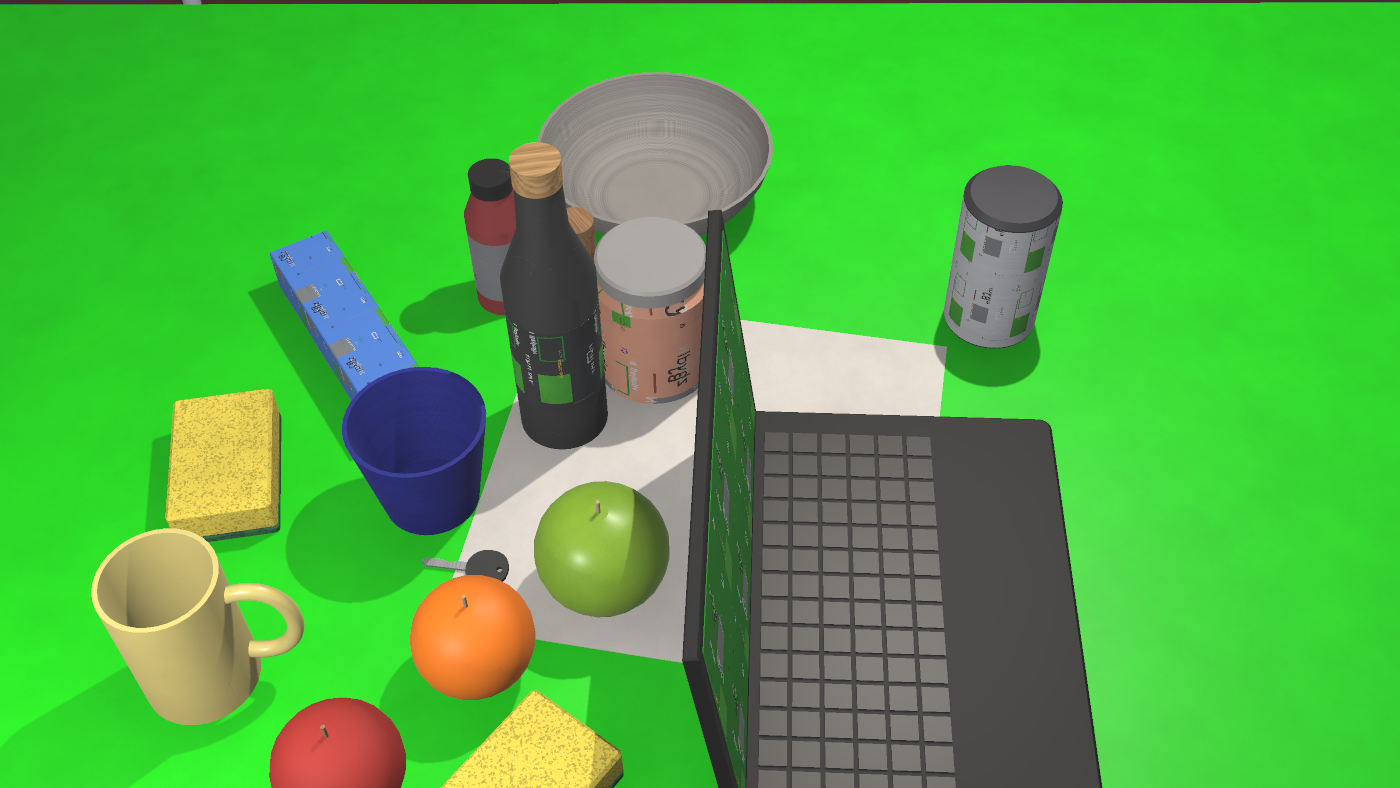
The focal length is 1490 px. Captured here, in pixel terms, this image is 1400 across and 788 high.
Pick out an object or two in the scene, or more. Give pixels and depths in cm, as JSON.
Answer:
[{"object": "cup", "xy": [418, 440], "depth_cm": 99.4}, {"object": "sponge", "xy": [225, 466], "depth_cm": 97.0}]

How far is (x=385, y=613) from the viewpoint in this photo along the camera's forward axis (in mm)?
932

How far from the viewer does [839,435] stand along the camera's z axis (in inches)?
39.60

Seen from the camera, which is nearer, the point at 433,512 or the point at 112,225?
the point at 433,512

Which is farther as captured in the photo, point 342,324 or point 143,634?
point 342,324

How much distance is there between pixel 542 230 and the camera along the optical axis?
88.1 cm

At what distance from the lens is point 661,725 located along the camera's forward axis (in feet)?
2.89

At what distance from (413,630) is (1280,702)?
514 millimetres

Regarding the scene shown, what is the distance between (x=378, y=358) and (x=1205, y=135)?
27.28 inches

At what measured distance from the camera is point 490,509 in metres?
0.98

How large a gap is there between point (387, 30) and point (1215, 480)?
0.80 metres

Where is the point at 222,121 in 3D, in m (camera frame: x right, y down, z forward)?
(-0.398, -0.227, 1.245)

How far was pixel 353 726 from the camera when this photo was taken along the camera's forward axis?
31.84 inches

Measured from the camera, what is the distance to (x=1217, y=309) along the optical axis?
1099 millimetres

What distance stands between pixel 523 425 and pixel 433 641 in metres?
0.21

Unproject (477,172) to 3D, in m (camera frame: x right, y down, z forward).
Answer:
(-0.152, -0.152, 1.023)

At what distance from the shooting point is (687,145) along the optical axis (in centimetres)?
120.4

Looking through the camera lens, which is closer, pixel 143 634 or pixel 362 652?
pixel 143 634
